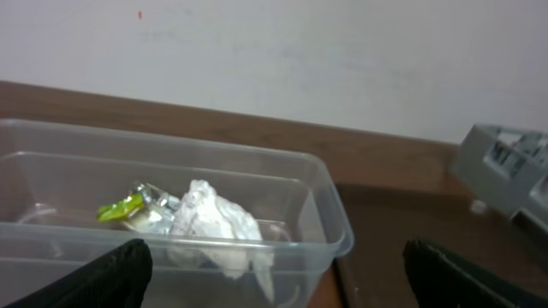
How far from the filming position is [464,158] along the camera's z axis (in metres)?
0.526

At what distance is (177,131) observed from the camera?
1.651 feet

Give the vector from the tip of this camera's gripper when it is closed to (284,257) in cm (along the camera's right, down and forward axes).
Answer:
(0.7, 4.0, 10.4)

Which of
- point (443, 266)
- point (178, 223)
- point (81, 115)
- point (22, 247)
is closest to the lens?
point (443, 266)

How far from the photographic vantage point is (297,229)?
1.047 ft

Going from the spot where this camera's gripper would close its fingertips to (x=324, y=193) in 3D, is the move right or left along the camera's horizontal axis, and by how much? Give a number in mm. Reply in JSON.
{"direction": "right", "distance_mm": 46}

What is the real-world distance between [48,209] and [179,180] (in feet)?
0.473

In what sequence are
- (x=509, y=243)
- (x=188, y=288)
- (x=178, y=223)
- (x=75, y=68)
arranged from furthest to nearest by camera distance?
(x=75, y=68)
(x=509, y=243)
(x=178, y=223)
(x=188, y=288)

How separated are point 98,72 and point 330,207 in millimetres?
549

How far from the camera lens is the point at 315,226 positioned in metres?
0.263

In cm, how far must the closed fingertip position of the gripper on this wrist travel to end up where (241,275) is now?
13.1

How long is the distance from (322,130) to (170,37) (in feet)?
1.176

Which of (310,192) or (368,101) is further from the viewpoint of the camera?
(368,101)

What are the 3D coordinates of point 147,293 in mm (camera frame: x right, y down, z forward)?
(-100, 108, 215)

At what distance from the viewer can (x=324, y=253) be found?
19.7 cm

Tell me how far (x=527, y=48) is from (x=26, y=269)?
2.818ft

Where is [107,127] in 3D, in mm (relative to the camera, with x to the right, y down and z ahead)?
(-288, -45, 472)

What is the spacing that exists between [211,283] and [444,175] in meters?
0.498

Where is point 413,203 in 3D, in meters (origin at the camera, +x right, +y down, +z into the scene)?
(0.216, 0.076, 0.433)

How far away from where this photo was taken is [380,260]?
32.1cm

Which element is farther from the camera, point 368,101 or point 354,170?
point 368,101

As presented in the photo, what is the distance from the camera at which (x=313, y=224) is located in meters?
0.267

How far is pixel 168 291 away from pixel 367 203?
29.7cm

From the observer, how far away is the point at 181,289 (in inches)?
8.52

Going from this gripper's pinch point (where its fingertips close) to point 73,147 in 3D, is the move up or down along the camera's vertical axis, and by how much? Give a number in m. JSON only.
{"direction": "up", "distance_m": 0.041}

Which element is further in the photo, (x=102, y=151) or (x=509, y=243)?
(x=509, y=243)

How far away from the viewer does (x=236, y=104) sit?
1.981 ft
